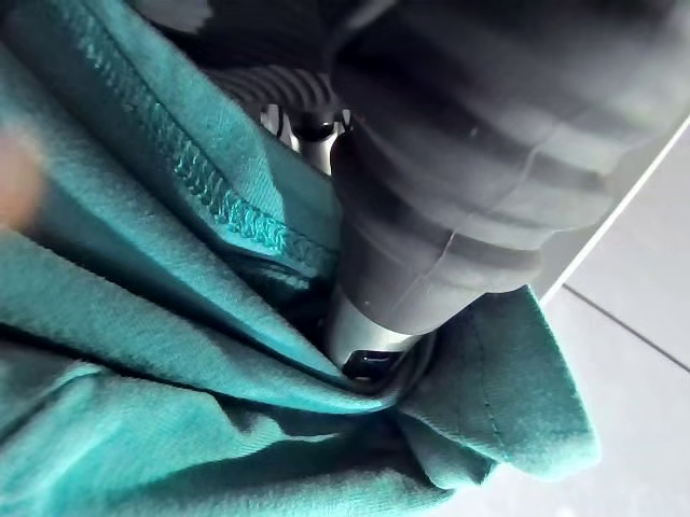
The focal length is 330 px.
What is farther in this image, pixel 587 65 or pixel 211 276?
pixel 211 276

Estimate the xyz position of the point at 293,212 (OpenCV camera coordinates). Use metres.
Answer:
(-0.013, -0.012, 0.072)

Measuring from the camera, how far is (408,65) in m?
0.05

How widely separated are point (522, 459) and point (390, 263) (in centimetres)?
4.9

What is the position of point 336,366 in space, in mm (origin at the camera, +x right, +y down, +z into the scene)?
(-4, 23, 78)

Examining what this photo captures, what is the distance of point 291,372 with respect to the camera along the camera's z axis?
0.07 metres

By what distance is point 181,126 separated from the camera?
6.4 cm

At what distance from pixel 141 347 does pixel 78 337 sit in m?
0.01

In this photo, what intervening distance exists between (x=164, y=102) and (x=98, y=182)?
0.76 inches

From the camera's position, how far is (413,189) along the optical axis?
2.24 inches

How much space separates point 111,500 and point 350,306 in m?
0.06

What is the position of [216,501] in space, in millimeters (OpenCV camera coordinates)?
(-28, 47, 67)

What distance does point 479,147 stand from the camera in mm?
51

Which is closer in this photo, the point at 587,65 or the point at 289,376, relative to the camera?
the point at 587,65

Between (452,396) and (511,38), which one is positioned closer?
(511,38)

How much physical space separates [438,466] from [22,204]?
0.341 feet

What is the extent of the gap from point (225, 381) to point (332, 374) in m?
0.02

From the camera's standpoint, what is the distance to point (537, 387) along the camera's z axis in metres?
0.07

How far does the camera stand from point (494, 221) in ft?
0.19

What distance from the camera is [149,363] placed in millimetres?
63

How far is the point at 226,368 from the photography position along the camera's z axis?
0.07 m
